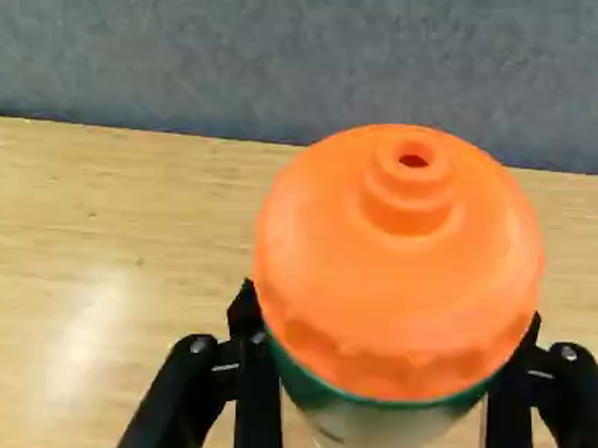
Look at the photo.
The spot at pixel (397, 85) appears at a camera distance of 36.0 cm.
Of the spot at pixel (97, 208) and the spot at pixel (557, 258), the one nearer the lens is the spot at pixel (557, 258).
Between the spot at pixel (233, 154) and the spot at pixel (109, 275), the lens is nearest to the spot at pixel (109, 275).
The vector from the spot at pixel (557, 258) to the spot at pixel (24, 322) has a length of 45.5 cm.
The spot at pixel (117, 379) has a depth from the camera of 30.2 cm.
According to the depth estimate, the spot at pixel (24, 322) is 33.9 cm from the camera.
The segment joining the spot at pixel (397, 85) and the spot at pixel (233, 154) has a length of 20.1 cm.
